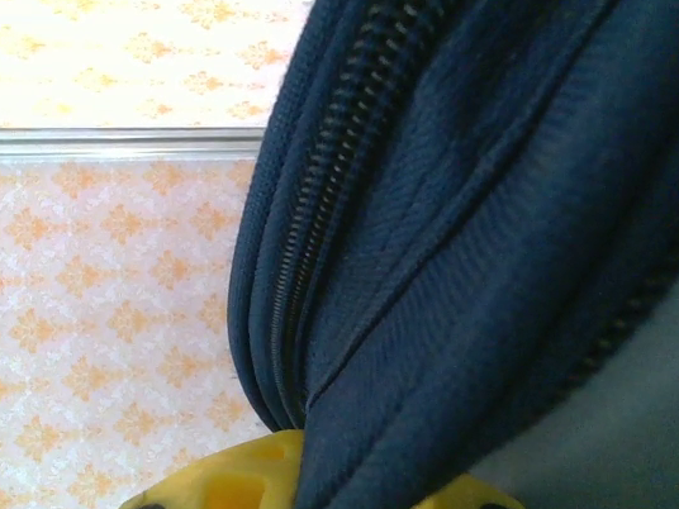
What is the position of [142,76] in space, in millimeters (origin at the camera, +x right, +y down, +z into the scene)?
(-232, -210, 575)

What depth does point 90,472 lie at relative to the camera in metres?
0.64

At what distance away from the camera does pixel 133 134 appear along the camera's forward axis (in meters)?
0.71

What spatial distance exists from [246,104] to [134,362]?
394 mm

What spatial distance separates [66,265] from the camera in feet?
2.21

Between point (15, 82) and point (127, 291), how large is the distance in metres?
0.30

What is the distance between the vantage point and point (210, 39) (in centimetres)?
52.2

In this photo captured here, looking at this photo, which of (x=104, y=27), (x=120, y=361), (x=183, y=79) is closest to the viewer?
(x=104, y=27)

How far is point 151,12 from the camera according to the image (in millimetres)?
463

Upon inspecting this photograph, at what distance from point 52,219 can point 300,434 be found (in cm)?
71.9

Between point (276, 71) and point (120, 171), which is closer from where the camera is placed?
point (276, 71)

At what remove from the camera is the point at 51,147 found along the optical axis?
67.3 centimetres

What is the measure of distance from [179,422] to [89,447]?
120 millimetres

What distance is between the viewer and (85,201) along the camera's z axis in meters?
0.69

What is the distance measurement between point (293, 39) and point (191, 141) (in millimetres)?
267

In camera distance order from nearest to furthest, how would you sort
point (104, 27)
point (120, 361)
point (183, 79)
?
point (104, 27) → point (183, 79) → point (120, 361)

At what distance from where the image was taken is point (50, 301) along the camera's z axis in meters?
0.66

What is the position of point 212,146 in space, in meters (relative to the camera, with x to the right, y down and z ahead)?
(-0.193, -0.164, 0.745)

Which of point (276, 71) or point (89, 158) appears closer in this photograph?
point (276, 71)

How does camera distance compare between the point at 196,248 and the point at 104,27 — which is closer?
the point at 104,27

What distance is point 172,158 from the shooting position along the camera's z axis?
741 millimetres

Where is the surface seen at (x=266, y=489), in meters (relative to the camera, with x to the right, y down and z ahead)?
(-0.010, 0.034, 0.069)

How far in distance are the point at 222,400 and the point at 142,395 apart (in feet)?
0.37
